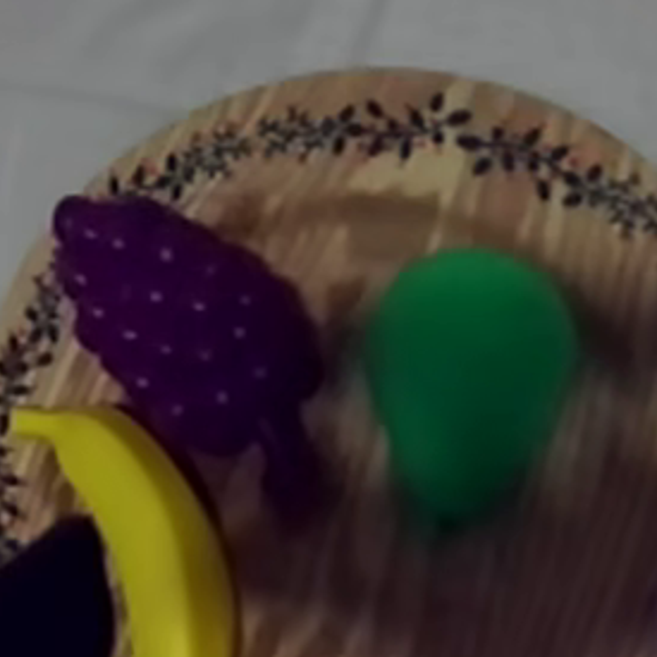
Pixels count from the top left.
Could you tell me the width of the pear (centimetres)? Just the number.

5.9

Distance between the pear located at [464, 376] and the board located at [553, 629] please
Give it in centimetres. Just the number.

9.3

